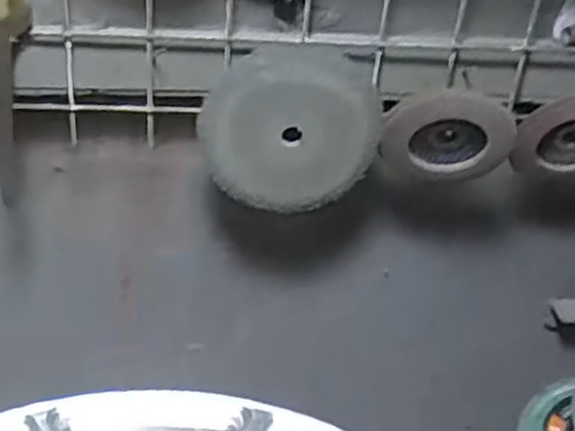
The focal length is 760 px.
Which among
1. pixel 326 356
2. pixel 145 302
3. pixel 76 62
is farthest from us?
pixel 326 356

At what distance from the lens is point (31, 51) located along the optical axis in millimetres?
497

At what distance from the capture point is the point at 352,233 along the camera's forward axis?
0.661 meters

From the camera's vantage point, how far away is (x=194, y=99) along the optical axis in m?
0.525

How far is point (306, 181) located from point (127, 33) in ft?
0.539

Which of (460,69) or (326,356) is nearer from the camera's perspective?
(460,69)

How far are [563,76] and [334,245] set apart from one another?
0.230 metres

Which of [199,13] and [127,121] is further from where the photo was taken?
[127,121]

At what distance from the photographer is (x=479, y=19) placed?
557mm

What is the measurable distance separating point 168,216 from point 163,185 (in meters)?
0.030

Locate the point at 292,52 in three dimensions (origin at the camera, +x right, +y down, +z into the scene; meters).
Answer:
(0.004, -0.109, 0.510)

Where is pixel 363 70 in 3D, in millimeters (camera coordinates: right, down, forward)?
(52, -100, 526)

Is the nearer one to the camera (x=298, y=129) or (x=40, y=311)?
(x=298, y=129)

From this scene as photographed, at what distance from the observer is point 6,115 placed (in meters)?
0.512

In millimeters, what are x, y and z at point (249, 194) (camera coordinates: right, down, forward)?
(-28, -16, 562)

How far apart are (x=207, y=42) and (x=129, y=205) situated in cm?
17.3

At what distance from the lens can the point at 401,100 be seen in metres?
0.538

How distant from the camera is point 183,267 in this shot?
660 millimetres

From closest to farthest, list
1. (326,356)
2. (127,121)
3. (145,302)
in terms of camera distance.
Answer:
(127,121) < (145,302) < (326,356)

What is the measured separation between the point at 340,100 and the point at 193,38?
108mm

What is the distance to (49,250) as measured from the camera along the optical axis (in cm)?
63.8

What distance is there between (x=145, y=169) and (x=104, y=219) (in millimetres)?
61

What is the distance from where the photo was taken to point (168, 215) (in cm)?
62.5
